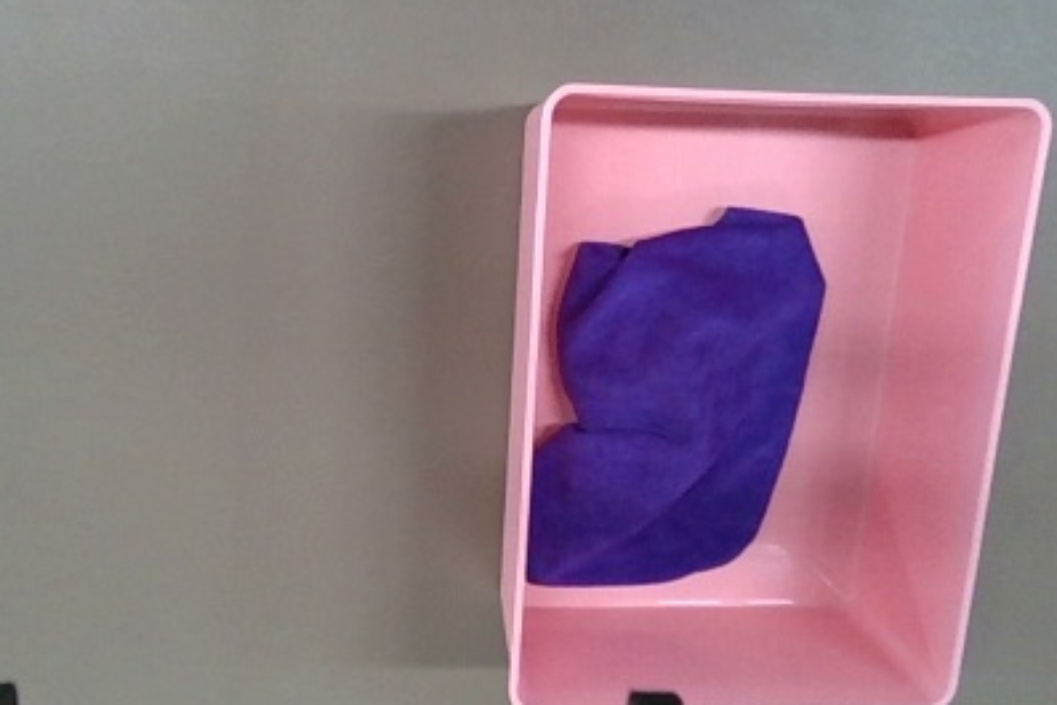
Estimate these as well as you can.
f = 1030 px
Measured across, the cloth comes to 5.3 inches.
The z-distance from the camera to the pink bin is 24.8 inches.
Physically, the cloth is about 8.3 inches in length.
